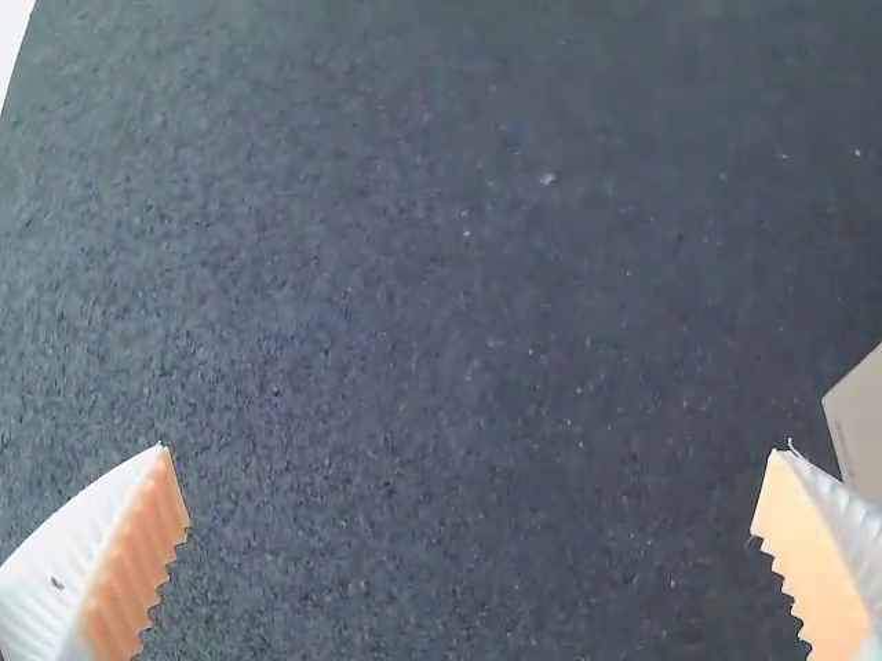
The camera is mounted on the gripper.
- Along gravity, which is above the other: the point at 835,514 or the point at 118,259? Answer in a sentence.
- The one that's higher is the point at 835,514.
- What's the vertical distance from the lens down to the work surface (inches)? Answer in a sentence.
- The lens's height over the work surface is 9.5 inches.
